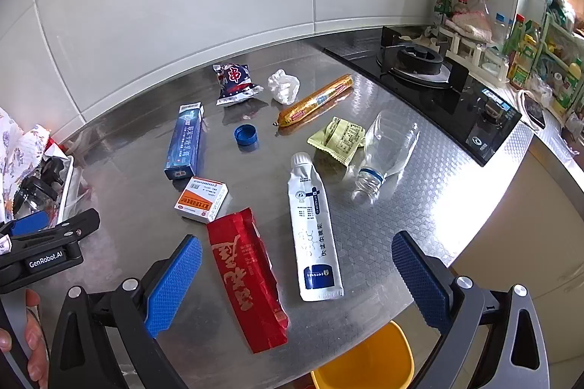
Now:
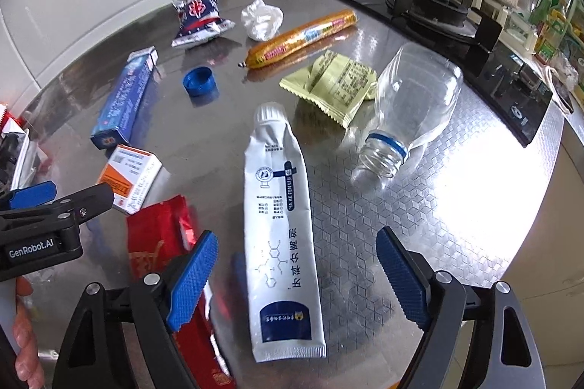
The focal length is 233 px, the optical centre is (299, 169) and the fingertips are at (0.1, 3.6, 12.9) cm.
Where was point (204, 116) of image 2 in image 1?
[252, 160]
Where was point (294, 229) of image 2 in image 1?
[320, 224]
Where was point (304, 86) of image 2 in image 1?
[322, 142]
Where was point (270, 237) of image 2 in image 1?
[307, 229]
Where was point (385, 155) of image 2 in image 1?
[370, 180]
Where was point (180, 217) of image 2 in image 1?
[252, 221]
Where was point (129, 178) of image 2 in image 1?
[208, 199]
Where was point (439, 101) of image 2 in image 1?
[402, 146]
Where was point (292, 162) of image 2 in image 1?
[316, 187]
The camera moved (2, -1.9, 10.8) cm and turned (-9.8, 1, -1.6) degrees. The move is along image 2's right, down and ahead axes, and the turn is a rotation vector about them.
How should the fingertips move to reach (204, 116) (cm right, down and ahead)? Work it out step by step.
In image 1: (252, 160)
Lens distortion: too large to triangulate
Depth by eye ~ 19.5 cm
Right of the camera ~ -8.6 cm
Down from the camera ~ -4.8 cm
Offset = (right, down, depth) - fingertips = (-8.6, -4.8, 19.5) - (0.1, 3.6, 12.9) = (-8.7, -8.4, 6.6) cm
Would closing now pinch that exact spot? no
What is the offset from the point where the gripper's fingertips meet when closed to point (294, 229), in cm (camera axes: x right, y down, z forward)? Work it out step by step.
In image 1: (320, 224)
Lens distortion: small
Without the rotation = (320, 224) rotated by (9.8, -1, 1.6) degrees = (314, 184)
Parallax in y = 184 - 229 = -45 px
Pixels from centre = 184 - 169 = 15 px
Depth = (focal length * move down - pixels from centre * move ahead) / parallax = (233 * (-1.9) - 15 * 10.8) / (-45) = (-442.7 - 162) / (-45) = -604.7 / (-45) = 13.4 cm
Right of the camera = (x - centre x) * depth / focal length = (294 - 299) * 13.4 / 233 = -0.3 cm
Down from the camera = (y - centre y) * depth / focal length = (229 - 169) * 13.4 / 233 = 3.5 cm
Offset = (right, down, depth) - fingertips = (-0.3, 3.5, 13.4) - (0.1, 3.6, 12.9) = (-0.4, -0.1, 0.5) cm
Would closing now pinch that exact spot? yes
